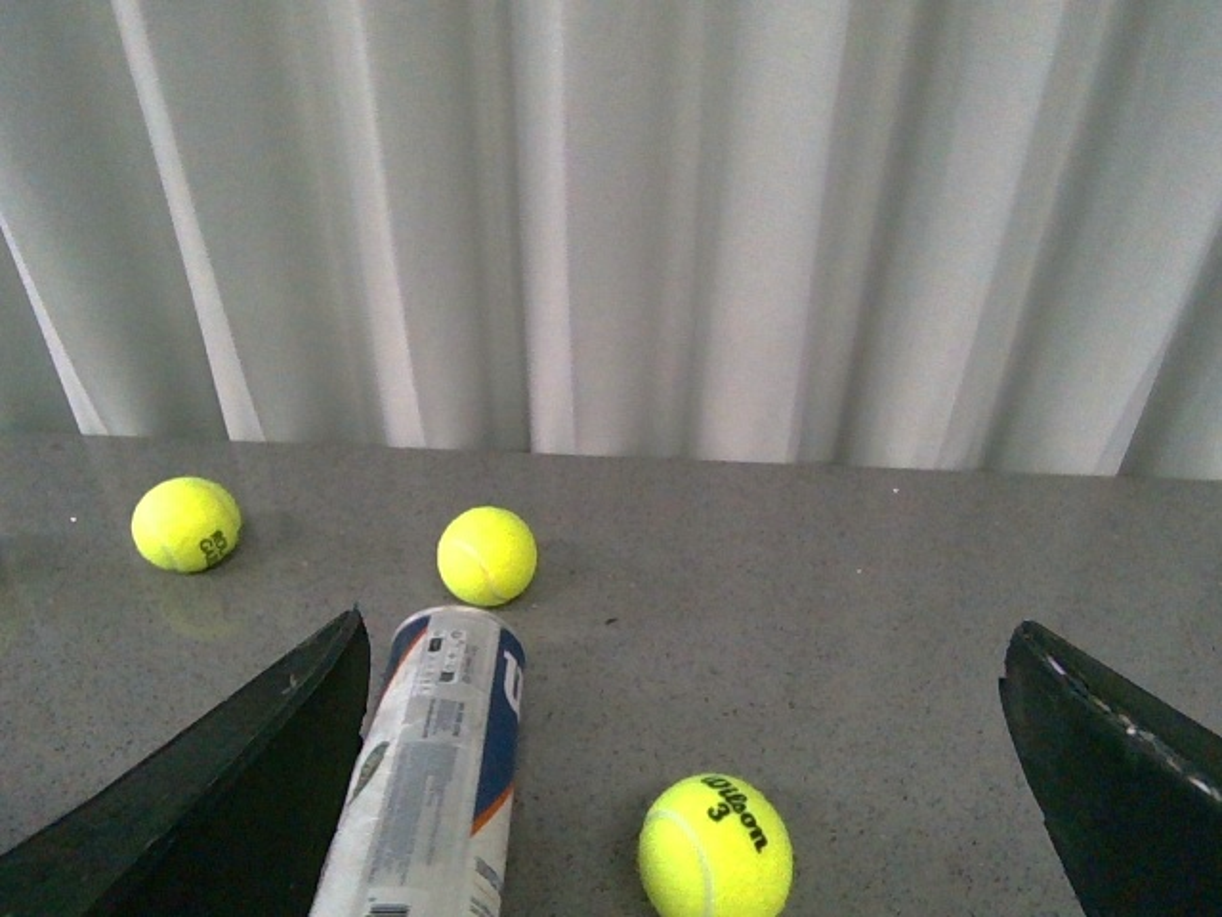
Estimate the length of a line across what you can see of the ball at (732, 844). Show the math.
Actual size ≈ 6.6 cm
Edge pixels: (638, 844), (791, 844)
Size in pixels = 791 − 638 = 153 px
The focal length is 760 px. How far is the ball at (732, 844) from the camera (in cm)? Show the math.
Distance from the camera = focal length × actual size ÷ size in pixels = 760 × 6.6 ÷ 153 = 32.8 cm
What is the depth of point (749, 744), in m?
0.426
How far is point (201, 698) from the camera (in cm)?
44.9
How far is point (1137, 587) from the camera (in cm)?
56.2
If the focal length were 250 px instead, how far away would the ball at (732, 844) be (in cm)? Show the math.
Distance from the camera = focal length × actual size ÷ size in pixels = 250 × 6.6 ÷ 153 = 10.8 cm
